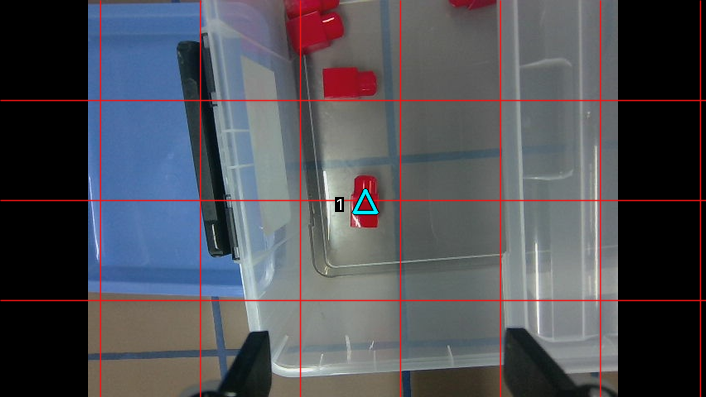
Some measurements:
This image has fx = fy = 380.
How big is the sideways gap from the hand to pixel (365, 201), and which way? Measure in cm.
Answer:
left by 0.3cm
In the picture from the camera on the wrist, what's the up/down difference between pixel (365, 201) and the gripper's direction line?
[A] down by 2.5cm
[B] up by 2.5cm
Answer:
B
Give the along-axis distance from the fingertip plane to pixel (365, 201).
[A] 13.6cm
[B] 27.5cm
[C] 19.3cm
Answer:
B
